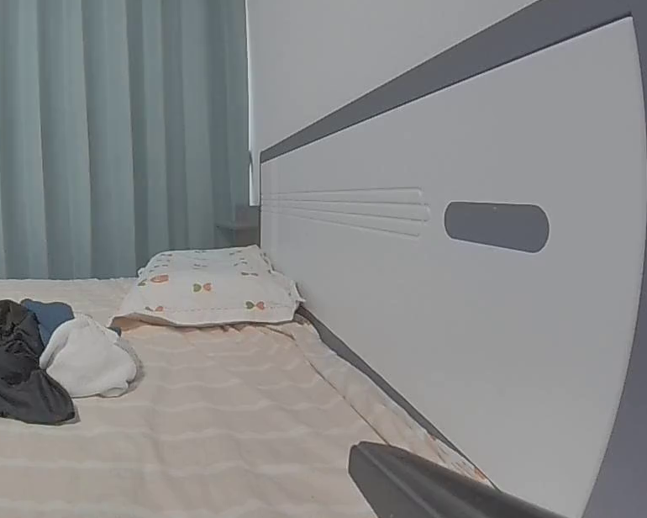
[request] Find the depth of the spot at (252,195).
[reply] 1.922 meters
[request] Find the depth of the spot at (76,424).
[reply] 0.484 meters
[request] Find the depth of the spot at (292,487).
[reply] 0.439 meters
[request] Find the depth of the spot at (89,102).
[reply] 1.597 meters
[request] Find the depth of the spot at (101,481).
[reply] 0.386 meters
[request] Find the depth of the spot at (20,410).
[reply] 0.465 meters
